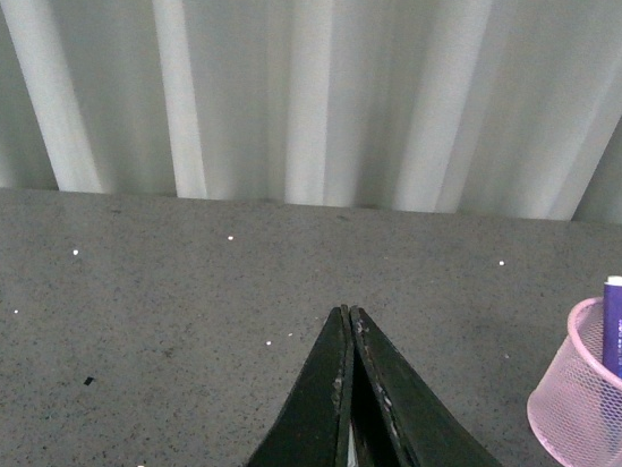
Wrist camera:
Question: How far is the spot at x=93, y=350 to the spot at x=52, y=330 in m? No need to be exact. Digits only.
Answer: 0.05

Question: I want to know how far the spot at x=598, y=61 is from the camera. [m] No need to be exact. Digits only.
Answer: 0.48

Question: The spot at x=418, y=76 or the spot at x=176, y=401, farther from camera?
Answer: spot at x=418, y=76

Question: Work out how far the spot at x=162, y=82 is from the camera's viewpoint. [m] No need to be exact. Digits only.
Answer: 0.54

Question: Could you figure out which of the spot at x=300, y=82 and the spot at x=52, y=330 is farther away?
Answer: spot at x=300, y=82

